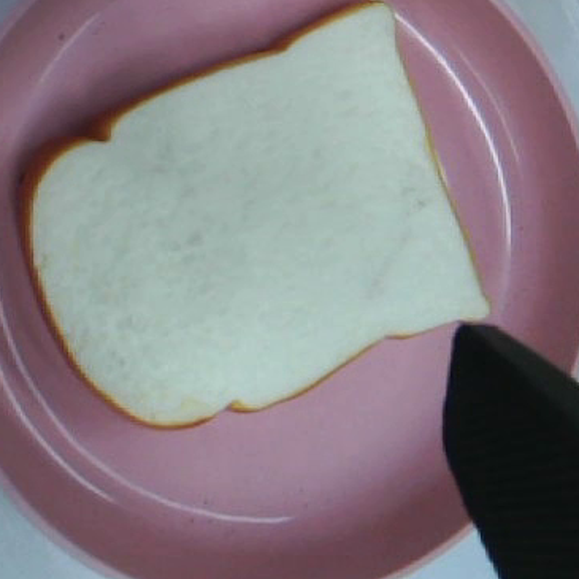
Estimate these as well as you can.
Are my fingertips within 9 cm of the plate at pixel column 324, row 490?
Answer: No.
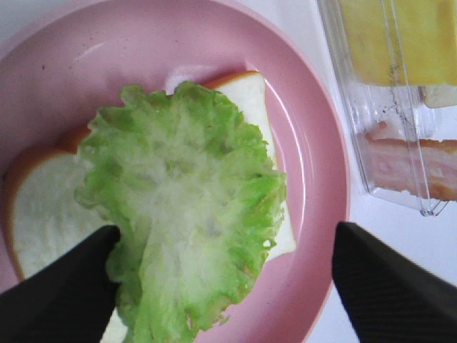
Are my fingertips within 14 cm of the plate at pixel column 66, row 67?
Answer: Yes.
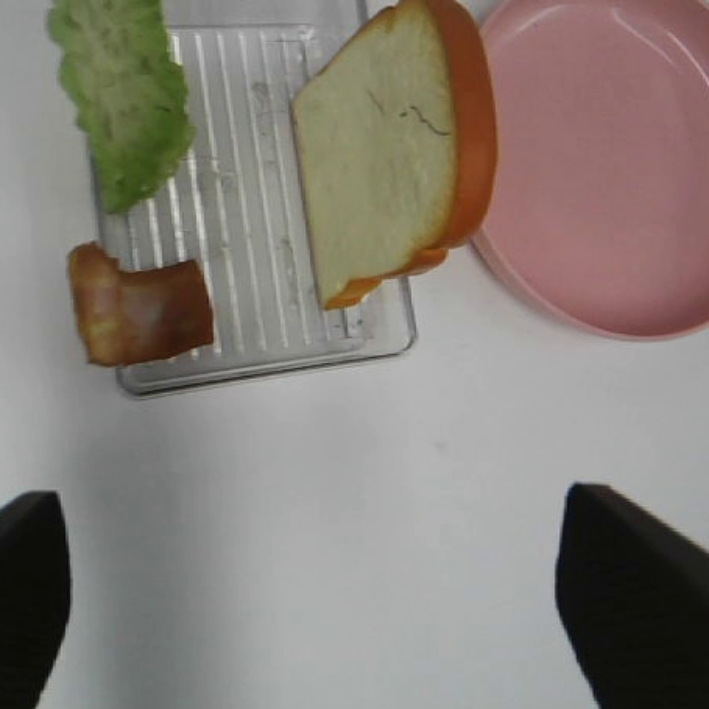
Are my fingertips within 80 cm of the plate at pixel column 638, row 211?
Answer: Yes.
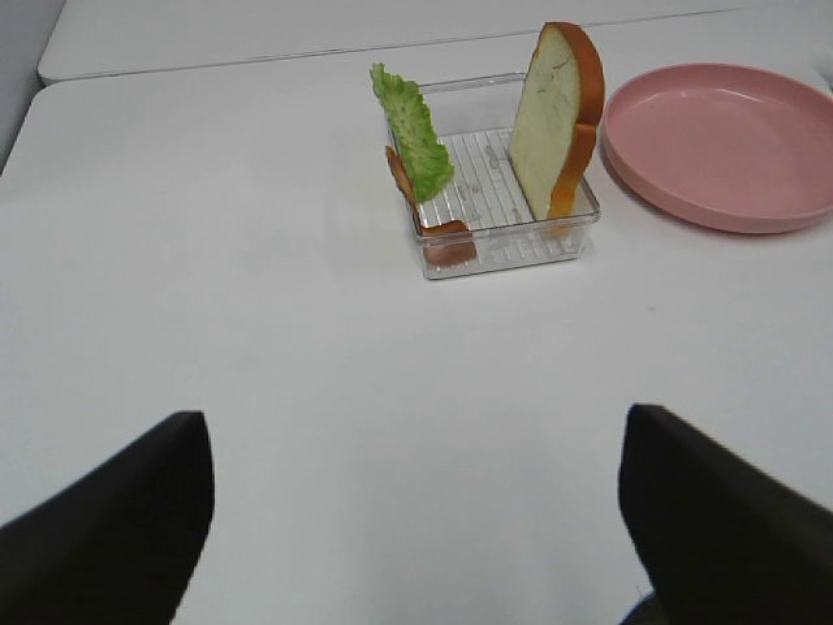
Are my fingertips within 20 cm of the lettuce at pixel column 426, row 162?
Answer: No.
